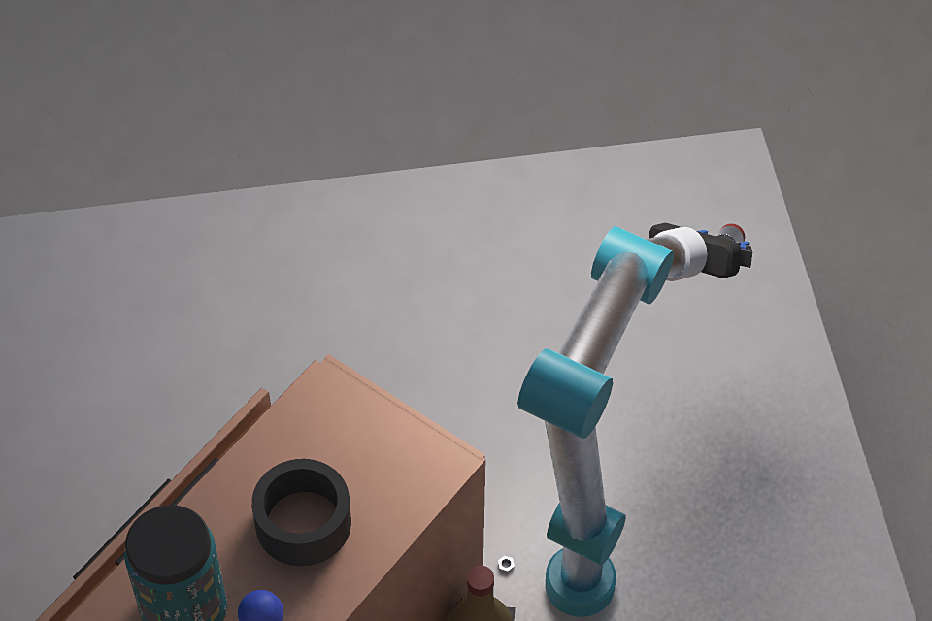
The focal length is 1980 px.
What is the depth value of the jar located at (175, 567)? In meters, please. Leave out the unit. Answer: 1.88
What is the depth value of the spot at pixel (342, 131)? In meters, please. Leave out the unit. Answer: 4.10
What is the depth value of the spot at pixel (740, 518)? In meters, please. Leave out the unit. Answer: 2.57
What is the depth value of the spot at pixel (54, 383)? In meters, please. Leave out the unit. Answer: 2.69
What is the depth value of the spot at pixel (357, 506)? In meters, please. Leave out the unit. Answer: 2.09
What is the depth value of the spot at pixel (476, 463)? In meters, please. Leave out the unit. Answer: 2.12
